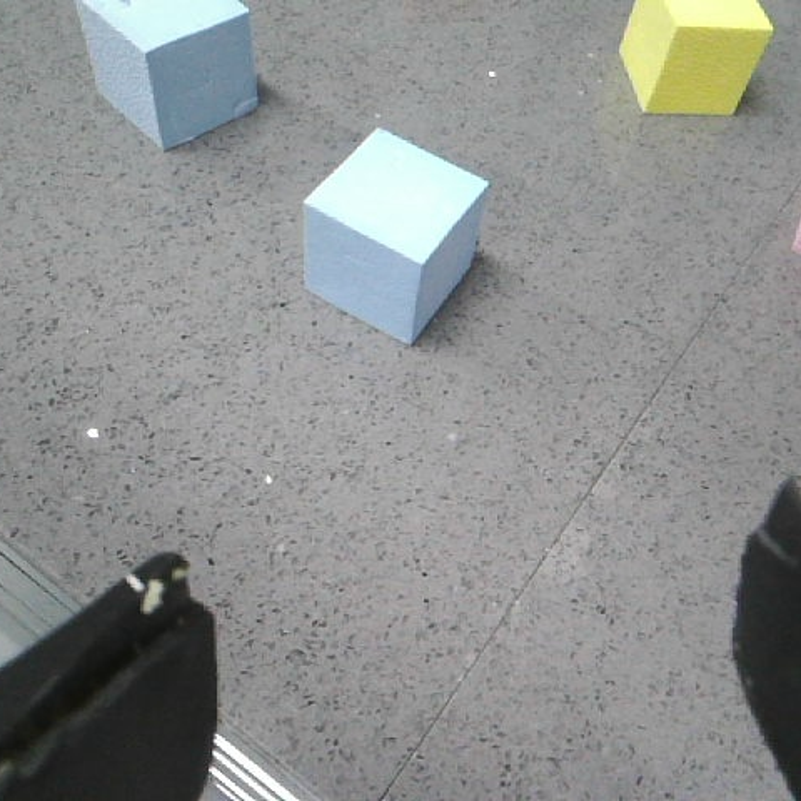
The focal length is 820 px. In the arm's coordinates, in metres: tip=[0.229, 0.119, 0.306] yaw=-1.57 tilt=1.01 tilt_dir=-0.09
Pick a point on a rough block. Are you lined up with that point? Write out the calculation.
Rough block: pixel (167, 65)
Spot straight below the gripper: below the image
Error right in the image ≈ -0.125 m
Error up in the image ≈ 0.319 m
Image right, in the arm's axes = (cos(yaw), sin(yaw)) = (cos(-1.57), sin(-1.57)) = (0.001, -1.000)
Image up, in the arm's axes = (-sin(yaw), cos(yaw)) = (1.000, 0.001)
Move = error right × image right + error up × image up = -0.125 × (0.001, -1.000) + 0.319 × (1.000, 0.001) = (0.319, 0.125) m
New position = tip + move = (0.229, 0.119) + (0.319, 0.125) = (0.548, 0.244) m
Length of the move = √(0.319² + 0.125²) = 0.343 m
Lined up (within 0.02 m)? 0.343 ≥ 0.02, so no
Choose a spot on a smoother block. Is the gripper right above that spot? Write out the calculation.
Smoother block: pixel (394, 234)
Spot straight below the gripper: below the image
Error right in the image ≈ -0.012 m
Error up in the image ≈ 0.211 m
Image right, in the arm's axes = (cos(yaw), sin(yaw)) = (cos(-1.57), sin(-1.57)) = (0.001, -1.000)
Image up, in the arm's axes = (-sin(yaw), cos(yaw)) = (1.000, 0.001)
Move = error right × image right + error up × image up = -0.012 × (0.001, -1.000) + 0.211 × (1.000, 0.001) = (0.211, 0.012) m
New position = tip + move = (0.229, 0.119) + (0.211, 0.012) = (0.440, 0.131) m
Length of the move = √(0.211² + 0.012²) = 0.211 m
Lined up (within 0.02 m)? 0.211 ≥ 0.02, so no
